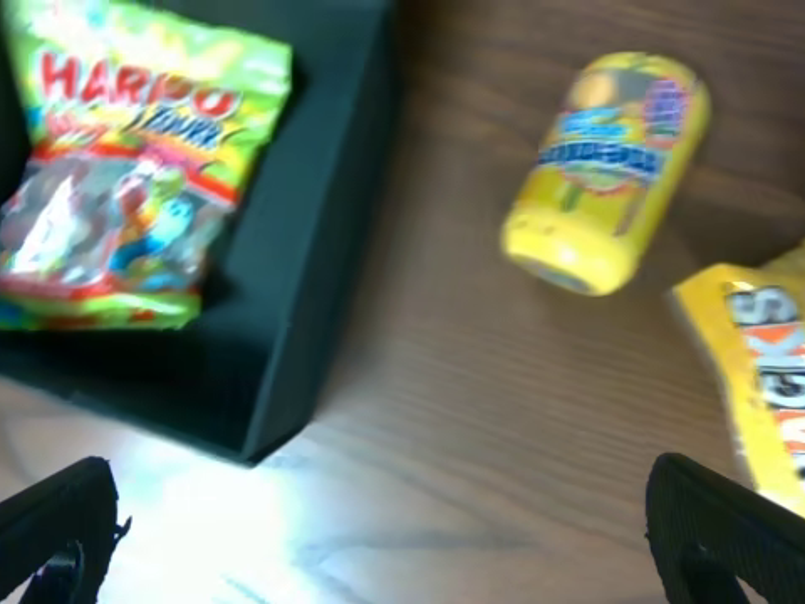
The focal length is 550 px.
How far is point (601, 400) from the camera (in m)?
0.261
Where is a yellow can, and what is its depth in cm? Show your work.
Position in the image: (611, 168)
Endpoints: (544, 138), (670, 200)
Size in pixels = sqrt((670 - 544)^2 + (200 - 138)^2) = 140 px
Physical size: about 5.7 cm
Depth = focal length * physical size / size in pixels = 550 * 5.7 / 140 = 22.4 cm
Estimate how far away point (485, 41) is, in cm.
27.7
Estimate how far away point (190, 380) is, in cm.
28.4
